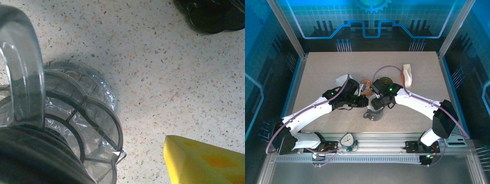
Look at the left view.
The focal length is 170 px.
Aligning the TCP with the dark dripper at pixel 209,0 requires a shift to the right.
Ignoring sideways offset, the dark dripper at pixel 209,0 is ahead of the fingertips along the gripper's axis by 127 mm.
